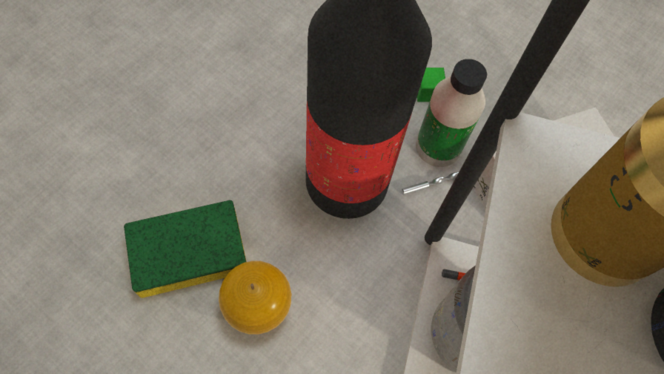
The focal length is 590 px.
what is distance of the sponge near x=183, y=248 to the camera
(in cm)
55.5

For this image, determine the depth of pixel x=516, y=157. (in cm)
36.7

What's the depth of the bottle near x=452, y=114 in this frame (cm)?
54.9

